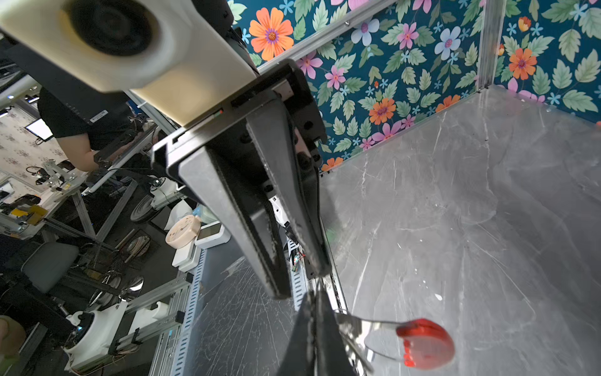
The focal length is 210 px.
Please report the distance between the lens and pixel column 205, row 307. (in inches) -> 25.5 in from the camera.
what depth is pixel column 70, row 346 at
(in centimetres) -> About 66.0 cm from the camera.
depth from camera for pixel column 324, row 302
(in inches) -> About 3.2 in.
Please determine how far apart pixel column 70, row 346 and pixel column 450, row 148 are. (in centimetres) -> Somewhere around 131.2 cm.
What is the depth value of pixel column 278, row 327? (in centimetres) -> Roughly 6.9 cm from the viewpoint.
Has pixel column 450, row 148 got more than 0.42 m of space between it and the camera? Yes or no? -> yes
